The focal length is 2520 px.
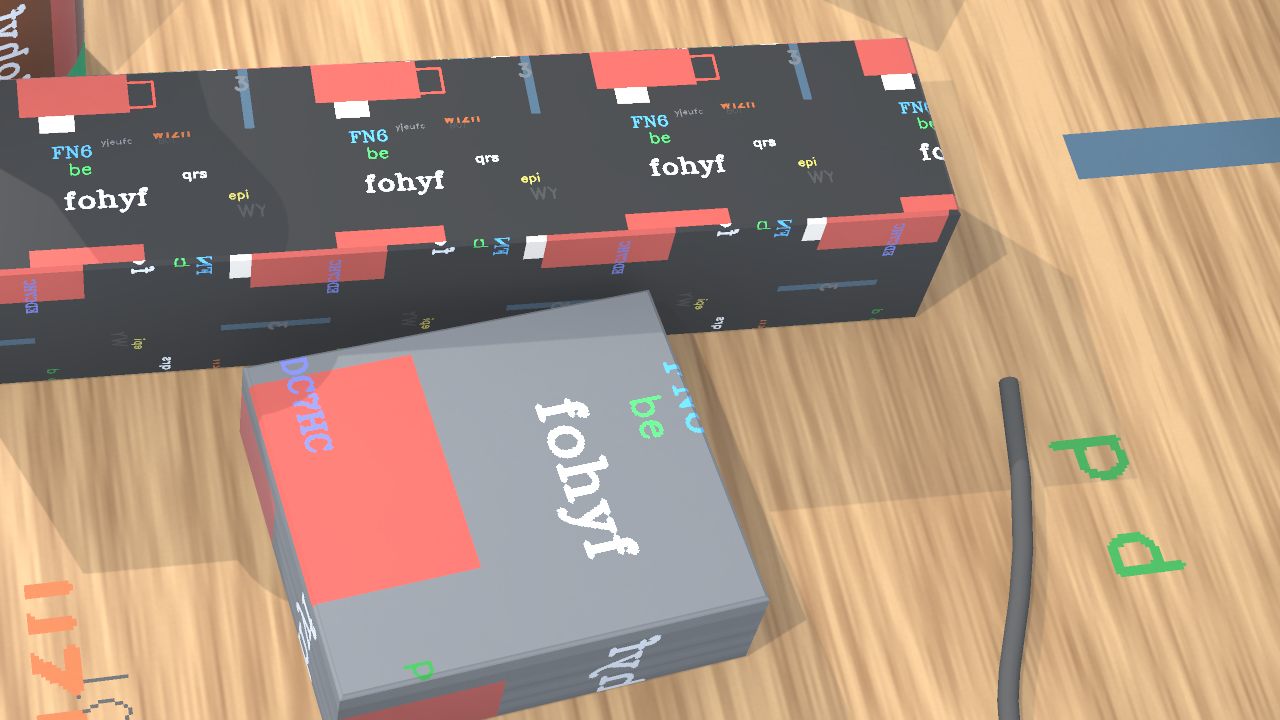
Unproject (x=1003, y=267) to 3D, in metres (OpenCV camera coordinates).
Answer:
(0.077, -0.020, 0.536)

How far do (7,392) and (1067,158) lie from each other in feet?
0.764

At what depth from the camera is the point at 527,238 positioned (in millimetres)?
473

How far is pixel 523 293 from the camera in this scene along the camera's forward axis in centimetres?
48.8

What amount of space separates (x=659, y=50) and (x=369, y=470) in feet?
0.354

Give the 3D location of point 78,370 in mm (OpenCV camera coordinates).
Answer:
(-108, 2, 483)

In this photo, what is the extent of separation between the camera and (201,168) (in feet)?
1.542

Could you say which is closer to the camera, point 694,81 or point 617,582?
point 617,582

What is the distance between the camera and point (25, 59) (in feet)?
1.603

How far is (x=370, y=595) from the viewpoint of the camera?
1.454 feet

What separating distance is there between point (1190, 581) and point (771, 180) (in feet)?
0.380

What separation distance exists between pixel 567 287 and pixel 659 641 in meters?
0.075

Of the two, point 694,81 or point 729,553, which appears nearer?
point 729,553

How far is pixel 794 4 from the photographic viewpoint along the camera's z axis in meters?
0.566

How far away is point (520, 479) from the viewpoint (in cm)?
46.0

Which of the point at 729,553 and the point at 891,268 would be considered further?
the point at 891,268

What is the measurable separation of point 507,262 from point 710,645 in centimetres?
8.2

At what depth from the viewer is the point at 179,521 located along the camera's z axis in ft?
1.551

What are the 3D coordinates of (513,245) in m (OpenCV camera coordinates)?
(-0.024, -0.022, 0.474)

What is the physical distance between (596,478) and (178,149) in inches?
3.93

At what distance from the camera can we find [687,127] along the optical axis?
0.493m
